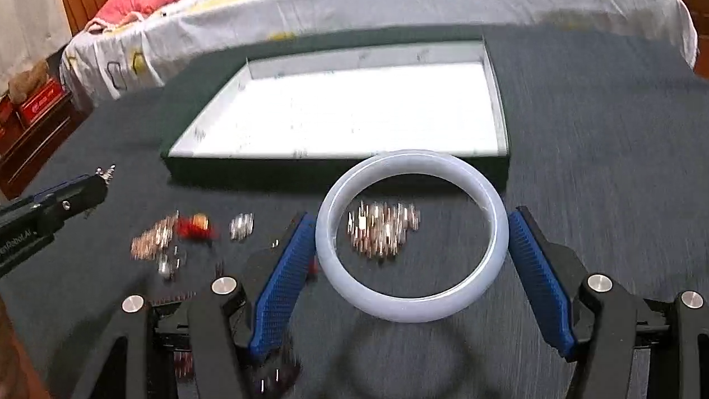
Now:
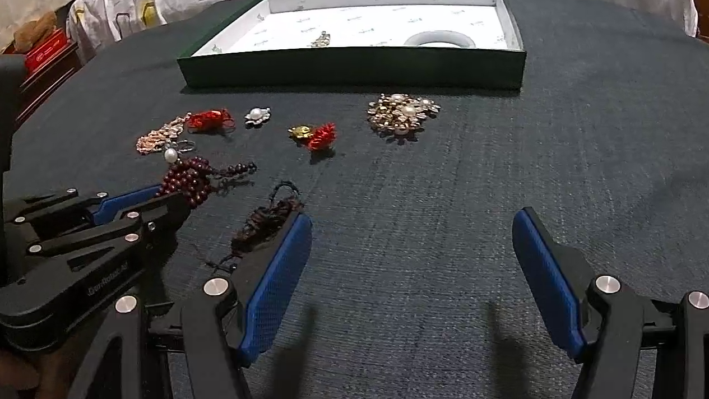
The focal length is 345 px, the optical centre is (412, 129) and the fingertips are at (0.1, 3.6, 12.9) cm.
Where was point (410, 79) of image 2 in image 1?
[390, 183]
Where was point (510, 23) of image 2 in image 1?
[496, 97]
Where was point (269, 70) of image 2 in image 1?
[248, 174]
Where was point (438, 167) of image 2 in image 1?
[419, 292]
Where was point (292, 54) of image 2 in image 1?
[270, 163]
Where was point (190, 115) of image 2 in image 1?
[179, 217]
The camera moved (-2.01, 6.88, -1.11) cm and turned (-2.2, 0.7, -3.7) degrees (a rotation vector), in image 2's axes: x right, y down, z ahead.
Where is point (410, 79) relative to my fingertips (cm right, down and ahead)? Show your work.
Match in image 1: (390, 183)
Lens distortion: small
With the camera's turn undone = (390, 183) rotated by (2.2, -0.7, 3.7) degrees = (383, 168)
Parallax in y = 168 - 79 = 89 px
Pixels from centre = 168 - 129 = 39 px
Depth = (focal length × move down - pixels from centre × move ahead) / parallax = (345 × 6.88 - 39 × (-1.11)) / 89 = (2373.6 - (-43.29)) / 89 = 2416.89 / 89 = 27.2 cm
Right of the camera = (x - centre x) × depth / focal length = (410 - 412) × 27.2 / 345 = -0.2 cm
Down from the camera = (y - centre y) × depth / focal length = (79 - 129) × 27.2 / 345 = -3.9 cm
From the fingertips = (right, down, depth) - fingertips = (-0.2, -3.9, 27.2) - (0.1, 3.6, 12.9) = (-0.3, -7.5, 14.3) cm
Between the fingers? no
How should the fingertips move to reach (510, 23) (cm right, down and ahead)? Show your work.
Match in image 1: (496, 97)
Lens distortion: too large to triangulate
Depth ≈ 31.2 cm
Right of the camera ≈ 9.5 cm
Down from the camera ≈ -10.2 cm
From the fingertips = (right, down, depth) - fingertips = (9.5, -10.2, 31.2) - (0.1, 3.6, 12.9) = (9.4, -13.8, 18.3) cm
Between the fingers? no
